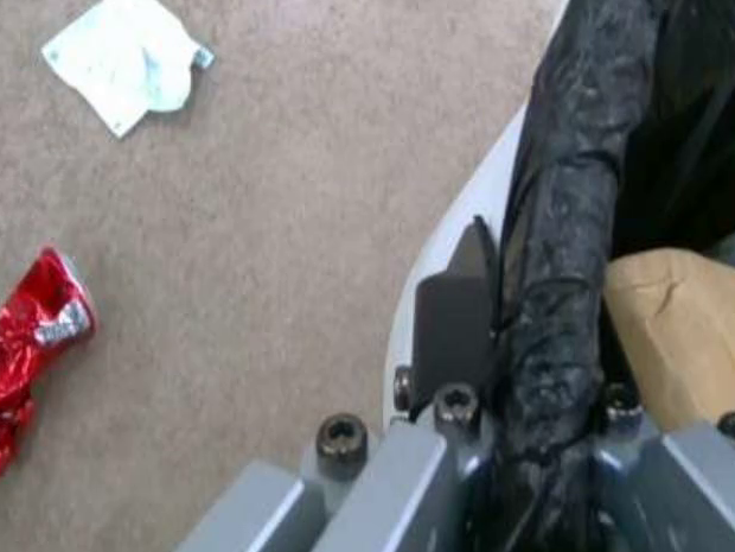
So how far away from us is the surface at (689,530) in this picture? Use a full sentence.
The estimated depth of the surface at (689,530) from the camera is 7.5 cm.

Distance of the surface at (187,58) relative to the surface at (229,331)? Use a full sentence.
The real-world distance between the surface at (229,331) and the surface at (187,58) is approximately 18.8 cm.

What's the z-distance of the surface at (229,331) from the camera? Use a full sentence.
From the lens, the surface at (229,331) is about 46.8 cm away.

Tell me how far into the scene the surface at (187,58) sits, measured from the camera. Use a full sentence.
From the viewpoint of this photo, the surface at (187,58) is 52.4 cm away.

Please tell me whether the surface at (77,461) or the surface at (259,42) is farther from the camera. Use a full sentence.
Comparing the surface at (77,461) with the surface at (259,42), the object at greater depth is the surface at (259,42).

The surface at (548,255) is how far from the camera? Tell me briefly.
The depth of the surface at (548,255) is 10.2 cm.

